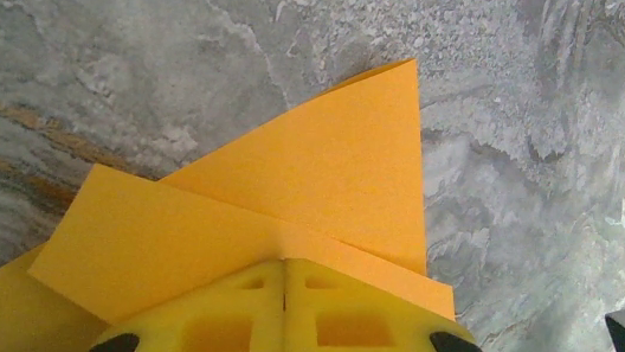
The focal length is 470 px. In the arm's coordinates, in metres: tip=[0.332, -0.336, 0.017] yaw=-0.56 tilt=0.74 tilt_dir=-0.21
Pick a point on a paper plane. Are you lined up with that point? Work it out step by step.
Paper plane: at (328, 170)
Going straight down, the gripper lands at: (275, 281)
Error right in the image ≈ 0.011 m
Error up in the image ≈ 0.022 m
Image right, in the arm's axes = (cos(yaw), sin(yaw)) = (cos(-0.56), sin(-0.56)) = (0.847, -0.531)
Image up, in the arm's axes = (-sin(yaw), cos(yaw)) = (0.531, 0.847)
Move = error right * image right + error up * image up = 0.011 * (0.847, -0.531) + 0.022 * (0.531, 0.847) = (0.021, 0.013) m
Target = tip + move = (0.332, -0.336) + (0.021, 0.013) = (0.353, -0.323) m
Distance to move = sqrt(0.021^2 + 0.013^2) = 0.025 m
Lined up (within 0.02 m)? 0.025 >= 0.02, so no
